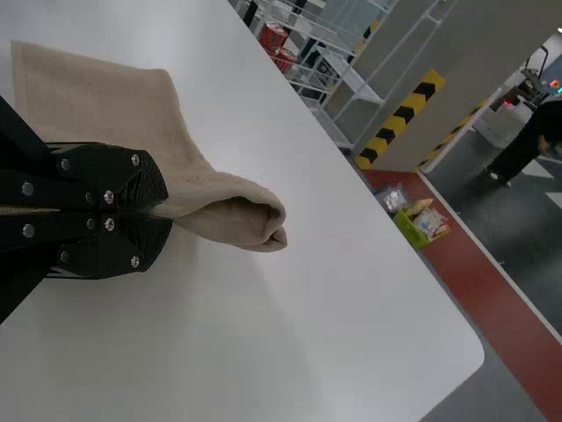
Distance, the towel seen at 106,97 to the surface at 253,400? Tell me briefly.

34.5cm or so.

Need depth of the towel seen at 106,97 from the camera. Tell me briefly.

About 38.3cm from the camera.

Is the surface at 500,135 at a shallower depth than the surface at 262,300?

No.

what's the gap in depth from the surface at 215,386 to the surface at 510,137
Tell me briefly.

Close to 565.7cm.

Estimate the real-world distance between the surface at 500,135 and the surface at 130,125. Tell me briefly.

695.7cm

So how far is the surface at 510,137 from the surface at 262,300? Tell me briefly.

~694.8cm

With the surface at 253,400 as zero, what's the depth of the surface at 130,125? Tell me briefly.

by 10.7cm

